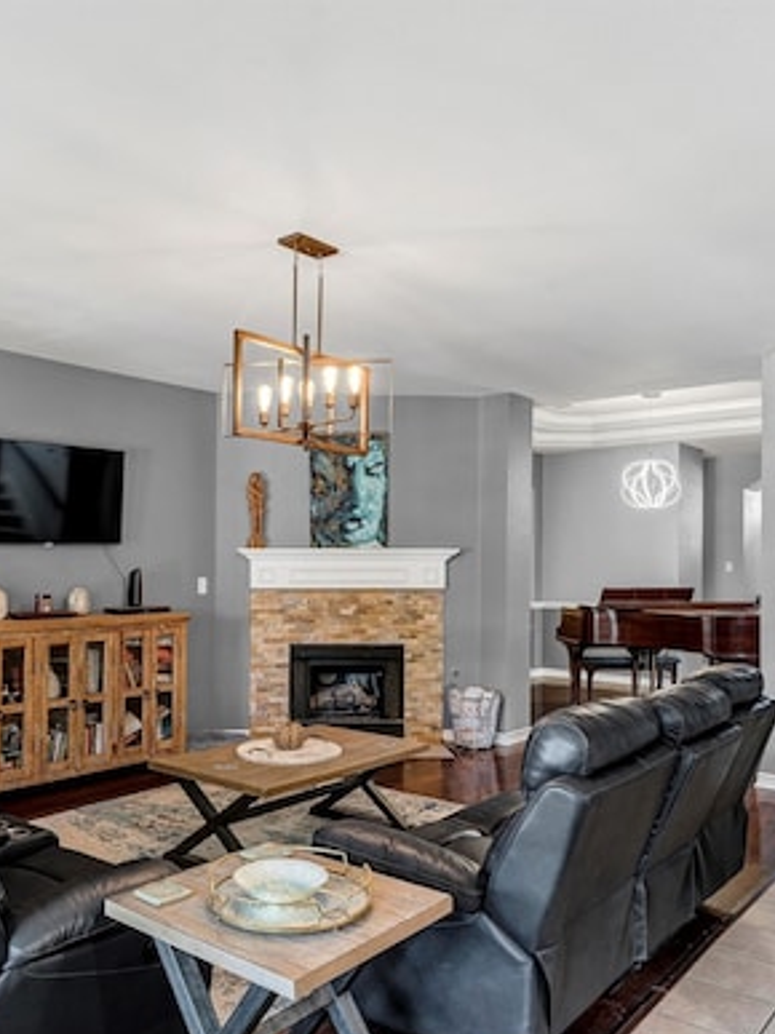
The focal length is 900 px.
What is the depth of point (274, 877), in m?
2.025
